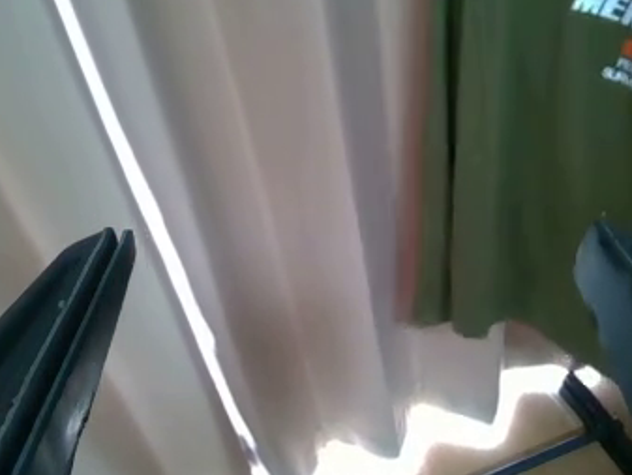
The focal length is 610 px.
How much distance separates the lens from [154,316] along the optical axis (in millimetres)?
651

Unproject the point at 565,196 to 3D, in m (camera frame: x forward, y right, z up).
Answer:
(0.557, 0.226, 0.037)

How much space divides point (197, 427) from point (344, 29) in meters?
0.539

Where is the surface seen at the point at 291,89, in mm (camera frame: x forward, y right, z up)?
(566, -24, 135)

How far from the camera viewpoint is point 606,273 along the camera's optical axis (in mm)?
151

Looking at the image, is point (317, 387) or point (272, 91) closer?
point (272, 91)

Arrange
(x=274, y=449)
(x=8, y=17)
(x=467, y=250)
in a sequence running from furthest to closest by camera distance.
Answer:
(x=274, y=449) → (x=467, y=250) → (x=8, y=17)

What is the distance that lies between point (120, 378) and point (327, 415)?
1.146ft

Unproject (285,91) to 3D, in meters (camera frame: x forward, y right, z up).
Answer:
(0.569, -0.029, 0.134)

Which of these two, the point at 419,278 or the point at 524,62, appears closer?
the point at 524,62

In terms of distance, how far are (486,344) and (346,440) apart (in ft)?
0.933

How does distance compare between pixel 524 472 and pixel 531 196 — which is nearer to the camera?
pixel 531 196

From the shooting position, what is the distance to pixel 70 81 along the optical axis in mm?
466

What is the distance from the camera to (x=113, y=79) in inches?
18.77

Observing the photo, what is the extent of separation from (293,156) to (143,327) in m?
0.253

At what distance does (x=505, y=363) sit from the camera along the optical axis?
40.29 inches

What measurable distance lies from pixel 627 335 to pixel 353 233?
21.15 inches

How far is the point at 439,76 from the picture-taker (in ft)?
1.884

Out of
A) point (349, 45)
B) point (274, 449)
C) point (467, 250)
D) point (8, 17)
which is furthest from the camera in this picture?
point (274, 449)

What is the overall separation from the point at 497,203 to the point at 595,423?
1.976 ft

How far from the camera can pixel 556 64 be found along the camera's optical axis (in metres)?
0.497

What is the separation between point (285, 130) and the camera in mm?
597

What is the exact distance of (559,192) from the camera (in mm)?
559
